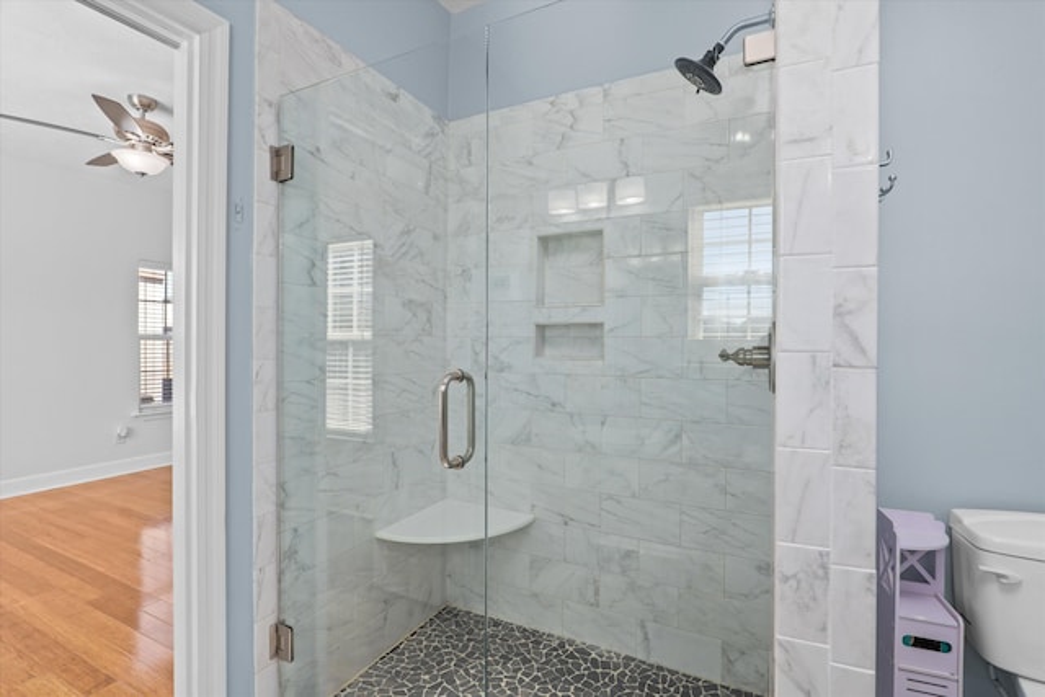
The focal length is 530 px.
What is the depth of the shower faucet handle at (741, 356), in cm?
127.8
